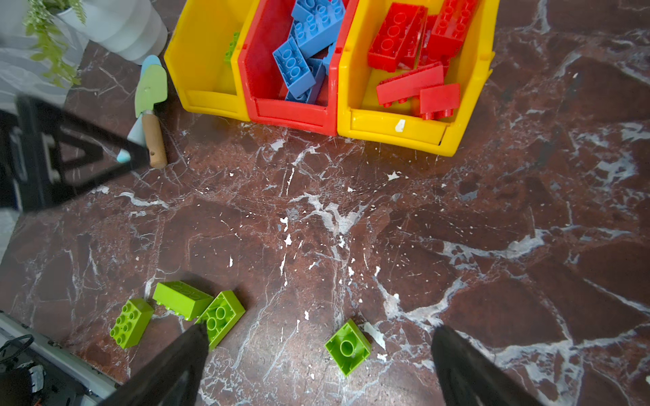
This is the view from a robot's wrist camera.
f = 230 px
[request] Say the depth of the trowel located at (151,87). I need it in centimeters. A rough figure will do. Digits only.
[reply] 38
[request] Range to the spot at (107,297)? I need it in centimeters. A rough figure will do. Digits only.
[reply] 35
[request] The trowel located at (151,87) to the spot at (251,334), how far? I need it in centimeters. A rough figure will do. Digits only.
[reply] 40
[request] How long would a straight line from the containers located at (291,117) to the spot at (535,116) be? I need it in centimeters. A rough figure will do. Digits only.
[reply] 25
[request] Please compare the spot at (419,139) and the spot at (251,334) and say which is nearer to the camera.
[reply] spot at (419,139)
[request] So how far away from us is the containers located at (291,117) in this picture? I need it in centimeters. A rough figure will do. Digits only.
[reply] 27
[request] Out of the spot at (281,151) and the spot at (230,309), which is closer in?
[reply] spot at (230,309)
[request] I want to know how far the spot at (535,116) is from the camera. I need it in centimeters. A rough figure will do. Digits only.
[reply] 23
